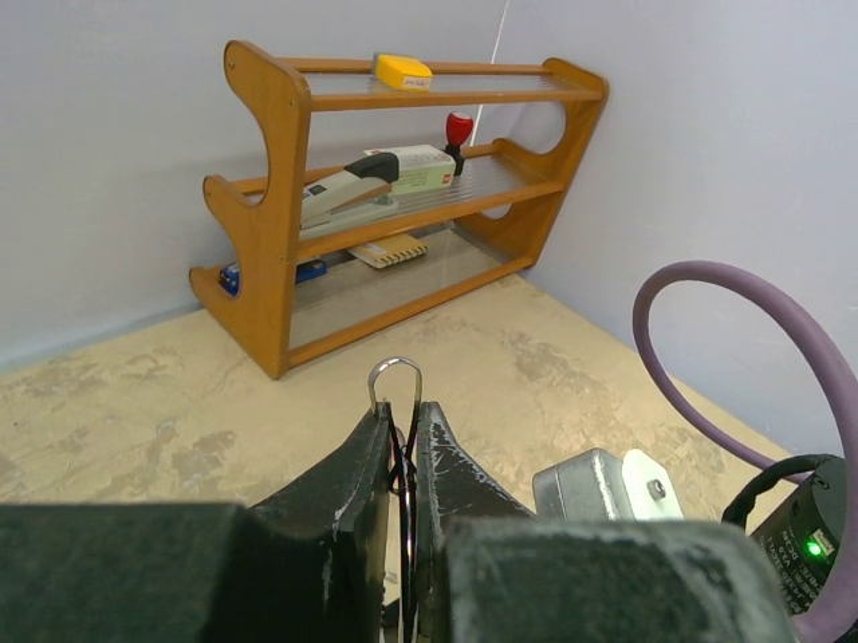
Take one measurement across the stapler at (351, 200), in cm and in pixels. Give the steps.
True span ≈ 5.5 cm
Endpoints: (343, 170), (358, 223)
Span in pixels = sqrt((358 - 343)^2 + (223 - 170)^2) = 55 px
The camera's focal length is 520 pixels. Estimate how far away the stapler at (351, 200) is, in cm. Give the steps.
Depth = focal length * true span / span in pixels = 520 * 5.5 / 55 = 52.0 cm
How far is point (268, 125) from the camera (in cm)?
41.1
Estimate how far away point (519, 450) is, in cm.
55.1
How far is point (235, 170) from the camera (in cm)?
59.3
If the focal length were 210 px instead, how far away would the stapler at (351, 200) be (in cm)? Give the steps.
Depth = focal length * true span / span in pixels = 210 * 5.5 / 55 = 21.0 cm
